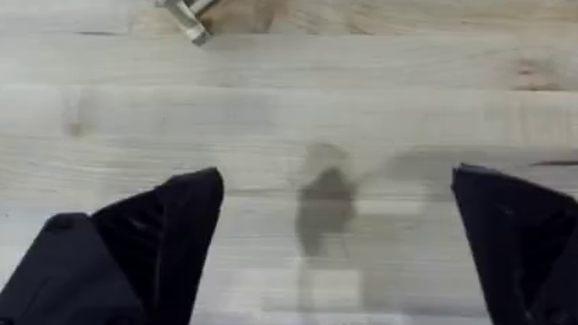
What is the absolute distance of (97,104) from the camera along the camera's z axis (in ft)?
1.46

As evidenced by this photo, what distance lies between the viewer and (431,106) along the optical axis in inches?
15.89

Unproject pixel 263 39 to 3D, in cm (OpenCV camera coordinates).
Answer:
(-2.1, -10.4, 42.7)

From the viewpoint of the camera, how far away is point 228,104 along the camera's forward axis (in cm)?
42.8

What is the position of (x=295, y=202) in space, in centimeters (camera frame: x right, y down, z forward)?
(0.6, 3.2, 41.5)

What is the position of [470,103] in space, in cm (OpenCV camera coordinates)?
(14.7, -4.8, 39.9)

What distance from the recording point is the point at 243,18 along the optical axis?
1.414 feet

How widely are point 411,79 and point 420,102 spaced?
2.0 cm

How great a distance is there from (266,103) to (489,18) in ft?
0.65

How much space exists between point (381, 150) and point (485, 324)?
157 mm

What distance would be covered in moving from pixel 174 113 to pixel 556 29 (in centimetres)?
32.2

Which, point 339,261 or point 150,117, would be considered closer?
point 339,261

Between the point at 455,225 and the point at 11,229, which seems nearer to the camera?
the point at 455,225

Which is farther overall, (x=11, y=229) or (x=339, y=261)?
(x=11, y=229)

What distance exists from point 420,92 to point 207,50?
0.595 feet

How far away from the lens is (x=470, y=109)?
0.40 metres

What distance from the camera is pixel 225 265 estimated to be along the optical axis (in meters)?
0.42

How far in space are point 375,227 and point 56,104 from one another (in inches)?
11.36

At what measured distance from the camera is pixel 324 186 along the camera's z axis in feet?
1.35

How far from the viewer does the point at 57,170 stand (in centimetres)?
44.5

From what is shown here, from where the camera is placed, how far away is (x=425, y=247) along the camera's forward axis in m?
0.40
